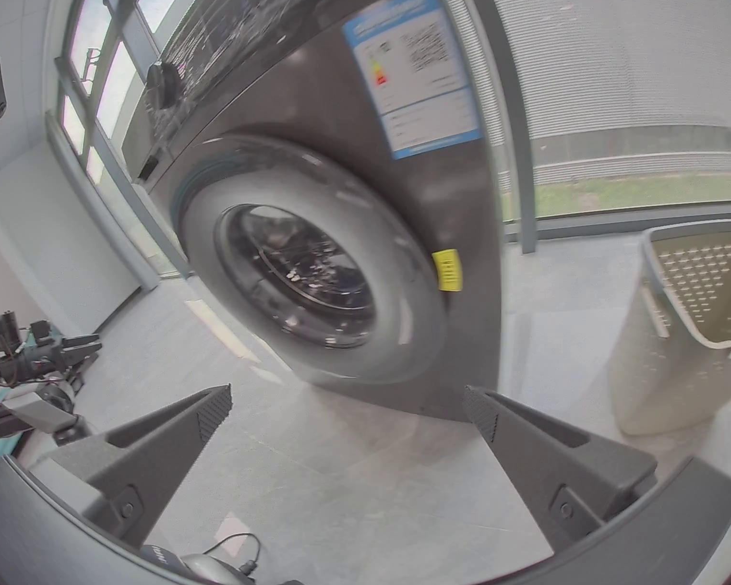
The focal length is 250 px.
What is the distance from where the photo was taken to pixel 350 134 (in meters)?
0.177

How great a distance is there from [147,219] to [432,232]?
269.5cm

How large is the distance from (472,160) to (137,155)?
51.2 centimetres

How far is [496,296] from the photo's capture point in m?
0.246

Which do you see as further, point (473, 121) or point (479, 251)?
point (479, 251)

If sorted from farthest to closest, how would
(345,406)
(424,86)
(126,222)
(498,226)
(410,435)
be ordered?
(126,222)
(345,406)
(410,435)
(498,226)
(424,86)

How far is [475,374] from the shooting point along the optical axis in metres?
0.367

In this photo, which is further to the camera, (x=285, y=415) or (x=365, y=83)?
(x=285, y=415)

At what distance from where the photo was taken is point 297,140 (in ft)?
0.643

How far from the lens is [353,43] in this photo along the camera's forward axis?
0.395 ft

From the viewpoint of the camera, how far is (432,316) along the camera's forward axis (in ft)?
0.991

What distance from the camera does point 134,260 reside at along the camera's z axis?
2.341 metres

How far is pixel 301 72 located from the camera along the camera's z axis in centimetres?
14.5

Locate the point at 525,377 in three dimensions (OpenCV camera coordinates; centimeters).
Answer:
(40.5, 22.2, 56.5)

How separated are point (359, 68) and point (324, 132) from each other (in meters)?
0.062

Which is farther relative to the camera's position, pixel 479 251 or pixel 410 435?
pixel 410 435

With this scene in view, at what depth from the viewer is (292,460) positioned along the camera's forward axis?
0.613 meters

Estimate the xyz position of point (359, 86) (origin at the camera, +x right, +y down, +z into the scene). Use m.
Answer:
(-0.001, -0.149, 0.144)

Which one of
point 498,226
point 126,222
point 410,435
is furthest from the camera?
point 126,222

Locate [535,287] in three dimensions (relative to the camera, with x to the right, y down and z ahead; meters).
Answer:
(0.561, -0.005, 0.741)

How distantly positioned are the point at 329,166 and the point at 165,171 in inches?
12.19

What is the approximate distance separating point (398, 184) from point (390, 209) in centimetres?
2.7

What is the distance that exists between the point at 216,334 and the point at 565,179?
5.771 ft
